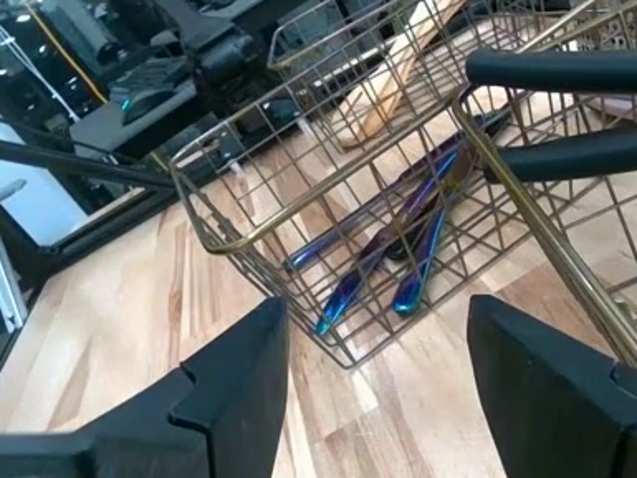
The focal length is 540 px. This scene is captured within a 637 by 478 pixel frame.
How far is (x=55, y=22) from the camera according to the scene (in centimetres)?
346.2

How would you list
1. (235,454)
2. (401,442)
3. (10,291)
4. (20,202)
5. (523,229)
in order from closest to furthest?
(235,454) → (401,442) → (523,229) → (10,291) → (20,202)

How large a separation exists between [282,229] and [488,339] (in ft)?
1.41

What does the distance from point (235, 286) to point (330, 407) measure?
192 mm

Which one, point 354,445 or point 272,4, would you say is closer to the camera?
point 354,445

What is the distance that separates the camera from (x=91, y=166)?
711mm

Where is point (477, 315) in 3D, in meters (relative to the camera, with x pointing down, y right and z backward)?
(0.014, 0.030, -0.098)

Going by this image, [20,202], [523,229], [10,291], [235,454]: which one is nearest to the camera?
[235,454]

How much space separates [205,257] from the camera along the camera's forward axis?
0.55 meters

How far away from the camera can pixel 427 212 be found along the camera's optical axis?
402 mm

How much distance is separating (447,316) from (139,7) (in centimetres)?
63.5

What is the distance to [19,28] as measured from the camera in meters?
3.40

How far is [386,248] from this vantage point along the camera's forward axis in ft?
1.29

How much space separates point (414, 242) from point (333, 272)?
0.228ft

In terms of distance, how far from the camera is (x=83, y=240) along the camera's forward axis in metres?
0.76

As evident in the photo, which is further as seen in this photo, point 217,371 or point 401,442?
point 401,442

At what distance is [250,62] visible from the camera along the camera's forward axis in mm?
683

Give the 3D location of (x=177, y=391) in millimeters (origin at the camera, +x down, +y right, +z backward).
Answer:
(19, -17, -67)

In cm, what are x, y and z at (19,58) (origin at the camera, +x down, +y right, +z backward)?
(-116.1, -192.2, -344.0)

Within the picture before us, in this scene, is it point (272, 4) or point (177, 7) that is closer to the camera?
point (177, 7)

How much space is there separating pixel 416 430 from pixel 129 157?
3.036 ft

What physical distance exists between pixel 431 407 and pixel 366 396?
4.1 centimetres

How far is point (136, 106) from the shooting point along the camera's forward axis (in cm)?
108.9
